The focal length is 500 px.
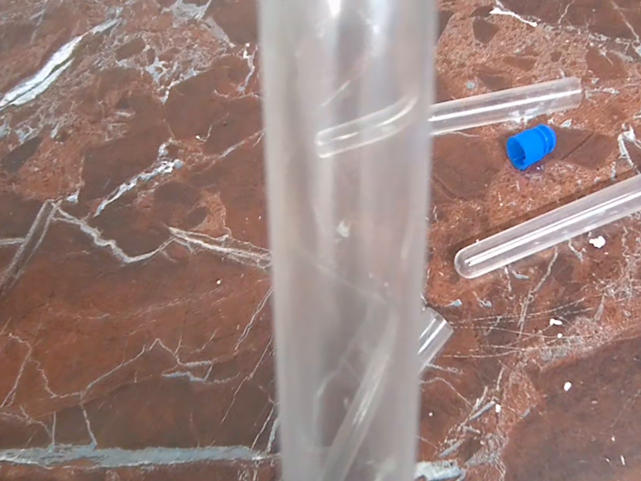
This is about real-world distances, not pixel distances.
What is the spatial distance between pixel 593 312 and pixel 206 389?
0.589 ft

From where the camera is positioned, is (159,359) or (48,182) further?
(48,182)

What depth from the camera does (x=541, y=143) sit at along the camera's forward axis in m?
0.236

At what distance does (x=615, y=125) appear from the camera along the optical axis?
0.245m

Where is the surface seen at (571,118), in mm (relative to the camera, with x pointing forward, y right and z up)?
(252, 130, 59)

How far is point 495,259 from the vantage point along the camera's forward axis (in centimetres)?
22.7

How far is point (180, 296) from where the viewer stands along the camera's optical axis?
0.261 m

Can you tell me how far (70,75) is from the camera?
1.083 ft

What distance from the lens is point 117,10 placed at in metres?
0.342

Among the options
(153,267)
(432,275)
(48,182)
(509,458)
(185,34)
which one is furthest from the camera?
(185,34)

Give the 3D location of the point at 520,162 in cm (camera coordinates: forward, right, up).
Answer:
(24.4, 10.0, 3.6)

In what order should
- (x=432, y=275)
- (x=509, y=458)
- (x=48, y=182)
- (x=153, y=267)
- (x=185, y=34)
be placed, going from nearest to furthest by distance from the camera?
(x=509, y=458) < (x=432, y=275) < (x=153, y=267) < (x=48, y=182) < (x=185, y=34)

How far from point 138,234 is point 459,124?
0.591 feet

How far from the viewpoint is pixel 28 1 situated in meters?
0.363

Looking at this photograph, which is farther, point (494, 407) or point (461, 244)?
point (461, 244)

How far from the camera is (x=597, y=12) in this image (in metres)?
0.269

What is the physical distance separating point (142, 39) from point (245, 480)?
25.6cm

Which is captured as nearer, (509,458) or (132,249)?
(509,458)

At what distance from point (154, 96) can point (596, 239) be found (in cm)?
25.6

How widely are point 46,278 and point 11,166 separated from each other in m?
0.079

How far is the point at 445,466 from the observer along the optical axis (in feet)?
0.690

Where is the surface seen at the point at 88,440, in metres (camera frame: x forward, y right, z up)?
(0.246, -0.108, -0.087)

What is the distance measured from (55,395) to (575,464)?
239mm
